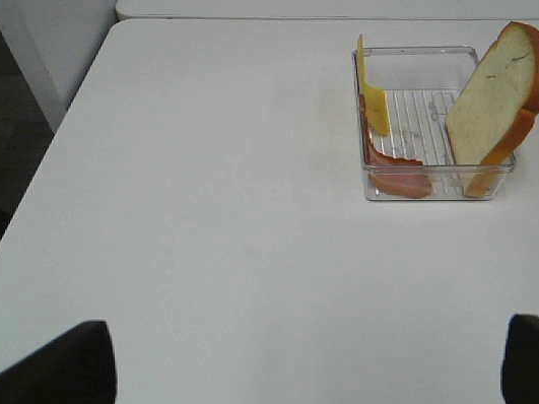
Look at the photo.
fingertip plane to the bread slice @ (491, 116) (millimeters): 345
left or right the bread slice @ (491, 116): right
